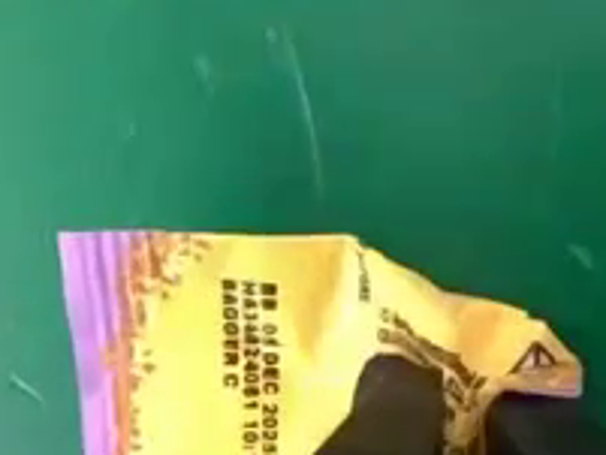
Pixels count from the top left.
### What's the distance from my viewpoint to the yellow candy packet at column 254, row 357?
119mm.

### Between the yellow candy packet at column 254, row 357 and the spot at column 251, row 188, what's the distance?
21mm.

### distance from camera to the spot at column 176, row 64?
124mm.

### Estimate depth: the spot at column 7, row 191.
134mm.

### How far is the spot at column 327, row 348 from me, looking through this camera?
116mm.

